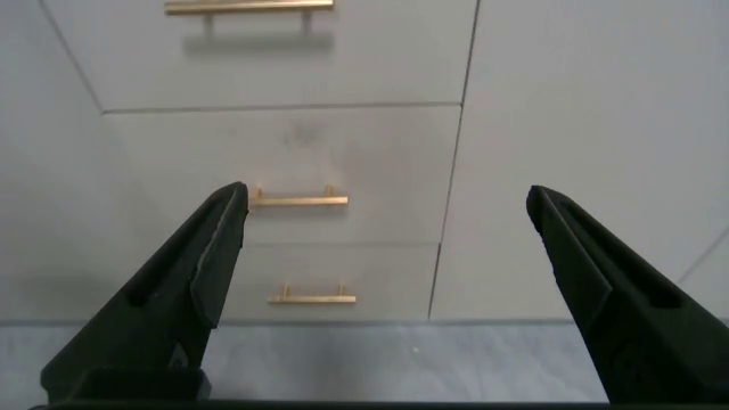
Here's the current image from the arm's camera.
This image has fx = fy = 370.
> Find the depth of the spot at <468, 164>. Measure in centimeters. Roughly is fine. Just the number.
45
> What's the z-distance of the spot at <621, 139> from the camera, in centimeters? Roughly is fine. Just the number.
43
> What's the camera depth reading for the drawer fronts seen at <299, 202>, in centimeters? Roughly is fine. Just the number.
48
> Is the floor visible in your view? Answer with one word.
Yes
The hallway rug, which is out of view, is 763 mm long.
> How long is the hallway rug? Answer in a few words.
763 mm
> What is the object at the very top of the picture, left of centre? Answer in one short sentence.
It is a gold bar handle on a drawer.
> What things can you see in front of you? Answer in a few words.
White drawers, gold handles, a white panel, grey floor, gripper fingers
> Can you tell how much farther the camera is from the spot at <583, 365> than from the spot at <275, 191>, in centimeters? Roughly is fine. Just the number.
24
